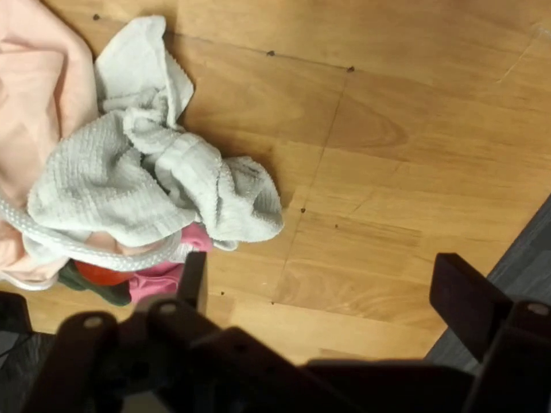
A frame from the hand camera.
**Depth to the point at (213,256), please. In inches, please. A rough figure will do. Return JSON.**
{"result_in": 19}

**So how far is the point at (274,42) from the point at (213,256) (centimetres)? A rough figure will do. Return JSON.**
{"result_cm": 25}

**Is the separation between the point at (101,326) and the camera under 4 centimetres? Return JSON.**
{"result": false}

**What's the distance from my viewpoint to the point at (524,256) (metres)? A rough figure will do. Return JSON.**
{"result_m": 1.69}

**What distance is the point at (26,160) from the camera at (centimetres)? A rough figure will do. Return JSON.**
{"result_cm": 33}

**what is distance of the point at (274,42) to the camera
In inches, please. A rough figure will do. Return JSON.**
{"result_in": 14}

